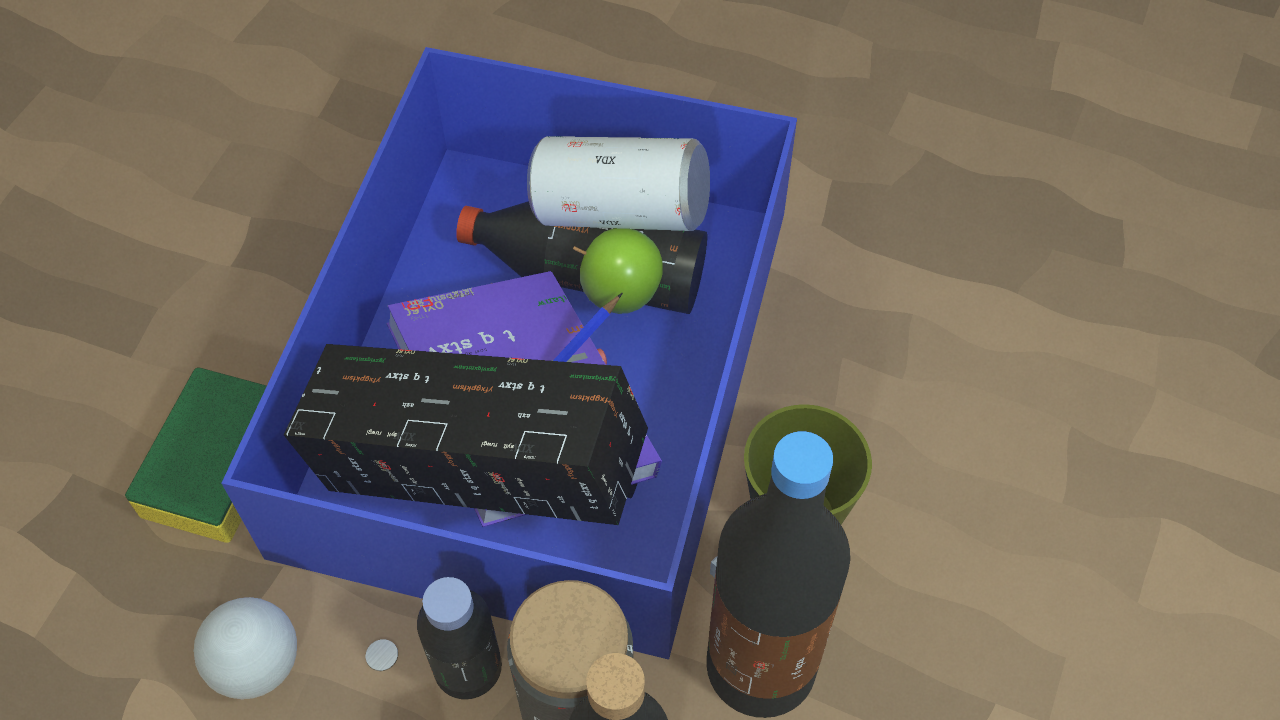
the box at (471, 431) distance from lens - 0.86 meters
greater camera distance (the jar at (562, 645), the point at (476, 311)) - the point at (476, 311)
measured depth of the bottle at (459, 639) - 0.87 meters
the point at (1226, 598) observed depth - 0.99 meters
